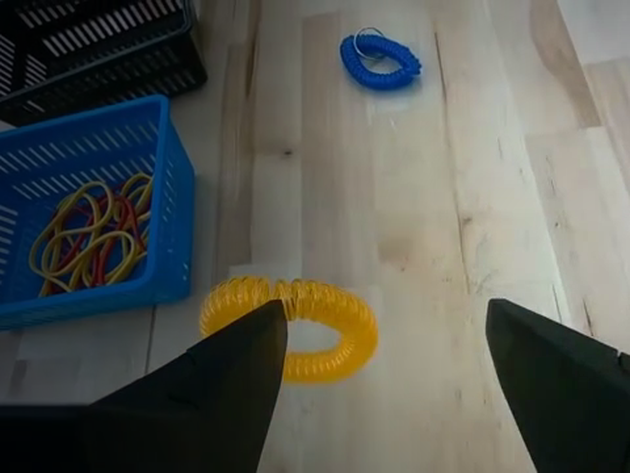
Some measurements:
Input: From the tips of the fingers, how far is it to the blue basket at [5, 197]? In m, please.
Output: About 0.291 m.
